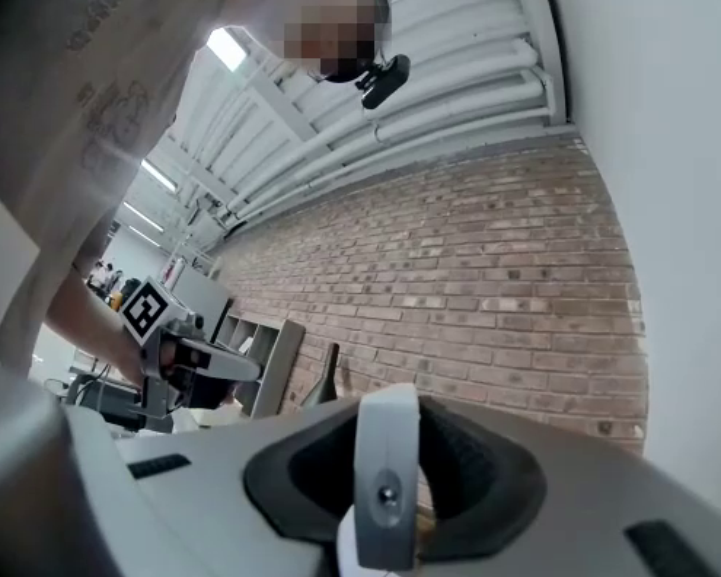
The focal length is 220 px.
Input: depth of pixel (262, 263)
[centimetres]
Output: 204.7 centimetres.
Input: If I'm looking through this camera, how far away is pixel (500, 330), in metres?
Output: 0.609 metres.
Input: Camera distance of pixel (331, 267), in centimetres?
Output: 132.2 centimetres.
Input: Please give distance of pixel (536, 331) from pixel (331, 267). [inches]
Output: 42.9 inches.
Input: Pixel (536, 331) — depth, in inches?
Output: 21.1 inches.
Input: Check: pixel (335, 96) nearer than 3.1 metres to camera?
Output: Yes.
